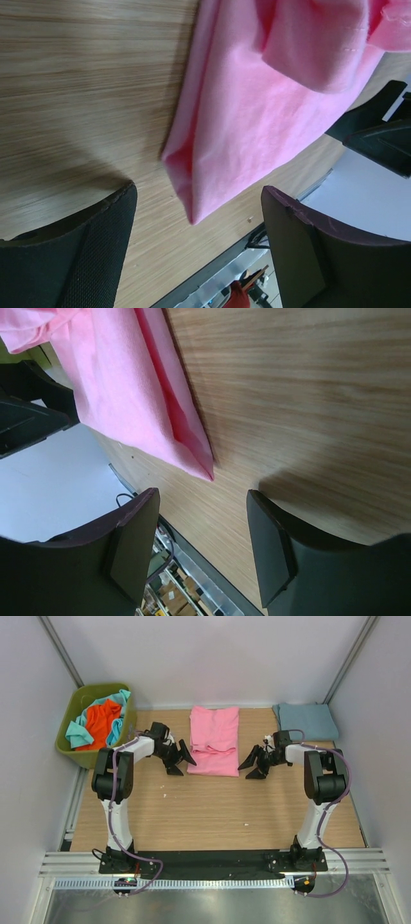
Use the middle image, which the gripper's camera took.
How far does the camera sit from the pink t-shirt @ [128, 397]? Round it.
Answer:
Somewhere near 14 cm.
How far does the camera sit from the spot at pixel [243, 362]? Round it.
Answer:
Somewhere near 10 cm.
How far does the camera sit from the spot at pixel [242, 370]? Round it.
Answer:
Somewhere near 10 cm.
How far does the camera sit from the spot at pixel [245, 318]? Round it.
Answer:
Somewhere near 8 cm.
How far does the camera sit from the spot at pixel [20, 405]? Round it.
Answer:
Somewhere near 26 cm.
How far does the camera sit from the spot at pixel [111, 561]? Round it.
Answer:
Somewhere near 7 cm.
